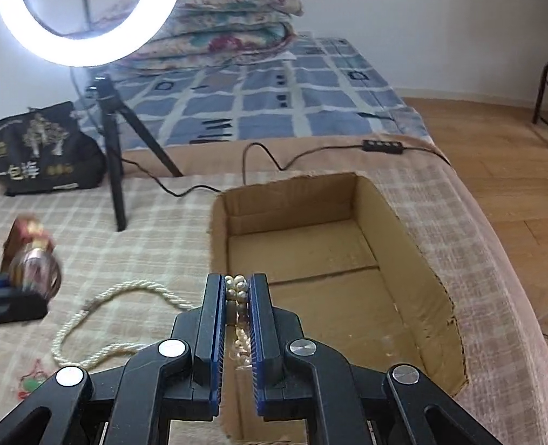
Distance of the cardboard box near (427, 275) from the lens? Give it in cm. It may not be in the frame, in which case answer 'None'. 25.3
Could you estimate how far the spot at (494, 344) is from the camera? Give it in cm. 24.4
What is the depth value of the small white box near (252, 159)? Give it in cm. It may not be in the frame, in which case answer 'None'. None
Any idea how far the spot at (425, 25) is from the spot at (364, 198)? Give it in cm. 144.9
